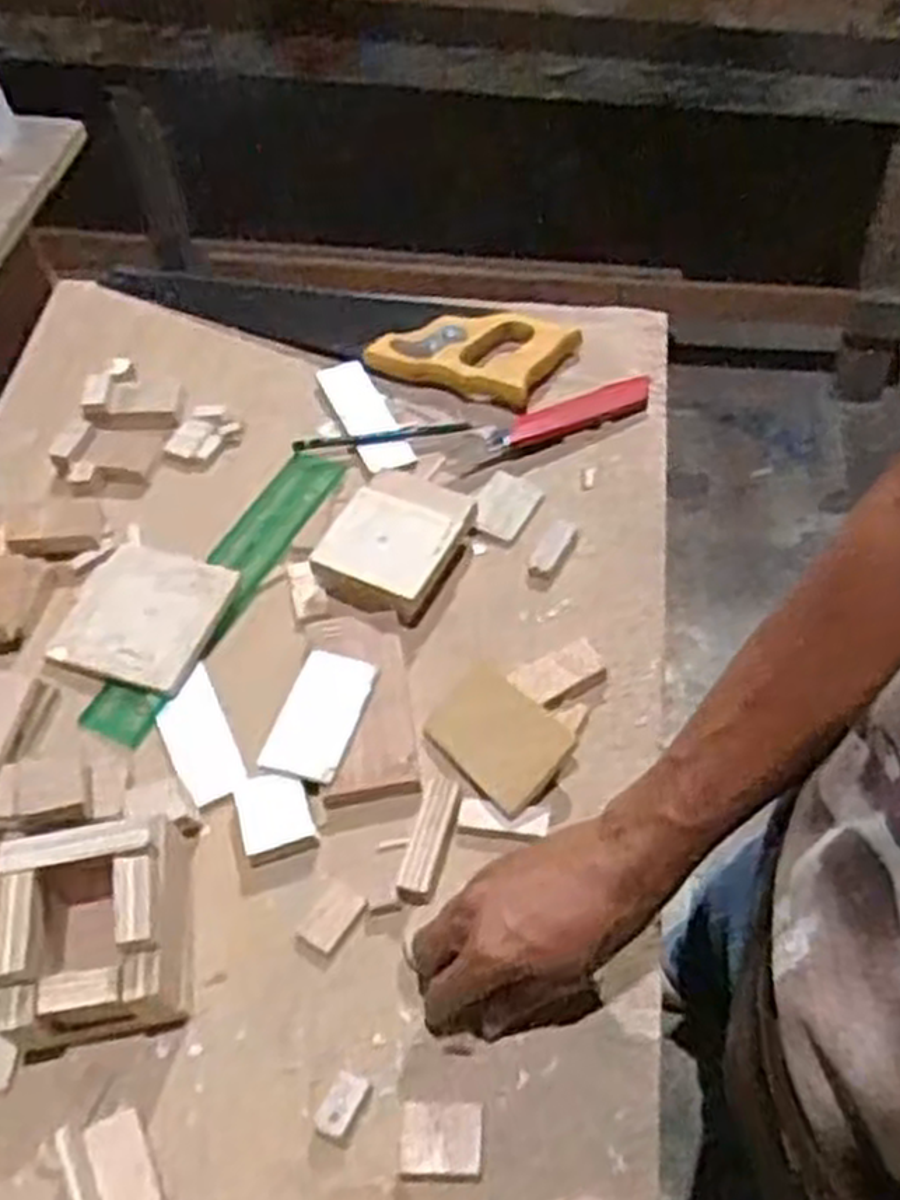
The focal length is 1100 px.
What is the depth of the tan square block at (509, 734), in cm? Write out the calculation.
Endpoints: (452, 690), (550, 788)
True size ≈ 8.6 cm
Size in the image = √((550 − 452)² + (788 − 690)²) = 139 px
Distance = focal length × true size / size in the image = 1100 × 8.6 / 139 = 68.1 cm
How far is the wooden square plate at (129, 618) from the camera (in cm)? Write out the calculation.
Endpoints: (173, 552), (108, 682)
True size ≈ 9.6 cm
Size in the image = √((173 − 108)² + (682 − 552)²) = 145 px
Distance = focal length × true size / size in the image = 1100 × 9.6 / 145 = 72.8 cm
